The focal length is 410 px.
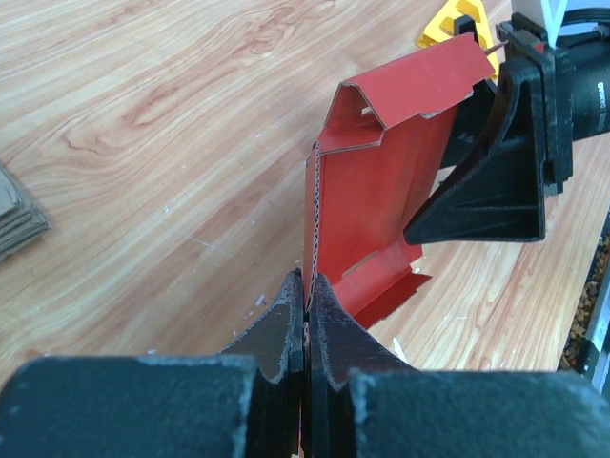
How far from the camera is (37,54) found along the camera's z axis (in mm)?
284

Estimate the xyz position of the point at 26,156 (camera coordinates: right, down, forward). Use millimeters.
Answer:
(-170, -45, 252)

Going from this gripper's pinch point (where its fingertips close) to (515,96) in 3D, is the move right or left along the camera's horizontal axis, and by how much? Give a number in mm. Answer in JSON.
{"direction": "right", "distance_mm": 96}

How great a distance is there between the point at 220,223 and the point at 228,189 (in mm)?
28

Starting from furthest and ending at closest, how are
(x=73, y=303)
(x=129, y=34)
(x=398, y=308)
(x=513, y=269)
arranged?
(x=513, y=269), (x=129, y=34), (x=398, y=308), (x=73, y=303)

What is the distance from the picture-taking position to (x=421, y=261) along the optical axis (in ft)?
1.047

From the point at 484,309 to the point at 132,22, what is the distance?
0.356 m

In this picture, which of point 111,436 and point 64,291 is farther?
point 64,291

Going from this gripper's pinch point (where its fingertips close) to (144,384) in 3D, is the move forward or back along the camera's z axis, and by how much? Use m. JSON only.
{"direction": "back", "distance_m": 0.117}

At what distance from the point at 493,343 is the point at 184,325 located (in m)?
0.227

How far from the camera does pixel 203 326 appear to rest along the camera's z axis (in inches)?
9.65

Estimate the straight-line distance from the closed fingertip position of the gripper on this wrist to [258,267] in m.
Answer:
0.127

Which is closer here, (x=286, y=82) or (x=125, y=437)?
(x=125, y=437)

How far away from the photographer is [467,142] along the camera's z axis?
304mm

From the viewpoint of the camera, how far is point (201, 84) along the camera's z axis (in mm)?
320

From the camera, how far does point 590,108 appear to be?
21.8cm

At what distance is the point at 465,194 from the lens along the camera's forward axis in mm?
235

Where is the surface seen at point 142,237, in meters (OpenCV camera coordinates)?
(-0.100, 0.005, 0.255)

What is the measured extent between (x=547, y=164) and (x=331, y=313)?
0.197 m

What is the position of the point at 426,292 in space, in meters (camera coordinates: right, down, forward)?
(0.092, 0.048, 0.309)

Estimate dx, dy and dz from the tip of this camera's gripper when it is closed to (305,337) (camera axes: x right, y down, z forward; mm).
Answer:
(-1, 6, -56)

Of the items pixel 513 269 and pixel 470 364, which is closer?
pixel 470 364

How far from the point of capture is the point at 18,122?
25.9 centimetres

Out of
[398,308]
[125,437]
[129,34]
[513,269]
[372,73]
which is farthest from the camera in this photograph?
[513,269]

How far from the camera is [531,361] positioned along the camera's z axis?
31.4 cm

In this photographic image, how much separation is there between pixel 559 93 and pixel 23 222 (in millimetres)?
274

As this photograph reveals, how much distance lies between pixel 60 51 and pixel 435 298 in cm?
32.4
